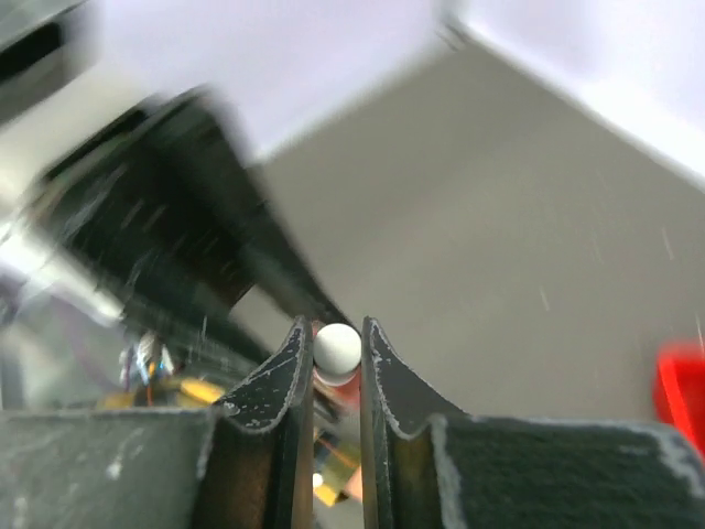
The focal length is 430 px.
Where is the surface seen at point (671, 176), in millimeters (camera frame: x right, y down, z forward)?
(471, -135, 630)

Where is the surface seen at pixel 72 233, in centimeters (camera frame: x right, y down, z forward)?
(-8.0, -1.0, 12.2)

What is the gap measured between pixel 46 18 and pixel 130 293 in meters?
0.076

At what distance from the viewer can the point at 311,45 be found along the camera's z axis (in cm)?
80.0

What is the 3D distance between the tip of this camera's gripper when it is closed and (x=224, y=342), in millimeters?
43

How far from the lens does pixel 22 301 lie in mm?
775

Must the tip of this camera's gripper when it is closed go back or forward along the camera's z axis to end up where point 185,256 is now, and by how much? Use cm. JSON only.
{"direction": "forward", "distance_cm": 2.1}

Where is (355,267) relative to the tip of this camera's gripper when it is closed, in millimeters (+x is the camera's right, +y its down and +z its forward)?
(8, -22, 520)

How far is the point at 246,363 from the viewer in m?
0.159

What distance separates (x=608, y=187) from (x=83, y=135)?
697 millimetres

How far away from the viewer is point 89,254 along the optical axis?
0.126 metres

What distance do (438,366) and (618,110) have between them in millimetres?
521

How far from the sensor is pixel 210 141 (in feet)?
0.474

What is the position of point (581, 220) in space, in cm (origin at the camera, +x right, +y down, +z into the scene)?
(33.5, -6.9, 62.7)

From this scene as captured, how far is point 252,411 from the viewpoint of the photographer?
0.243ft

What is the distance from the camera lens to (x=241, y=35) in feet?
2.350

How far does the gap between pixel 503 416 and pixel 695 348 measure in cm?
24.5

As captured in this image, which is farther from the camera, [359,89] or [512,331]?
[359,89]

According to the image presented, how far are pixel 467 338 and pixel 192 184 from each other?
1.610 ft

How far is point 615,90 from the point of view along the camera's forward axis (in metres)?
0.704

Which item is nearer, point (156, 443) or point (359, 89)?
point (156, 443)

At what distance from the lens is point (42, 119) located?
0.128m

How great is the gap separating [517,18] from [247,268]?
0.828 meters

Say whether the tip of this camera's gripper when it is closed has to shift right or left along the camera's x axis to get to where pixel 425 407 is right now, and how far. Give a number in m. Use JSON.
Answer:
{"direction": "right", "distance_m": 0.017}

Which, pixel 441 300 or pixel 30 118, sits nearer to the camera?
pixel 30 118

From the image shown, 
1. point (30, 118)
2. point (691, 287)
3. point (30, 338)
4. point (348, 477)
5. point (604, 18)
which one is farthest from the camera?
point (30, 338)

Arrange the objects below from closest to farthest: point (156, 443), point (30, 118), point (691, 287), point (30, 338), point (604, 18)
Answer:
1. point (156, 443)
2. point (30, 118)
3. point (691, 287)
4. point (604, 18)
5. point (30, 338)
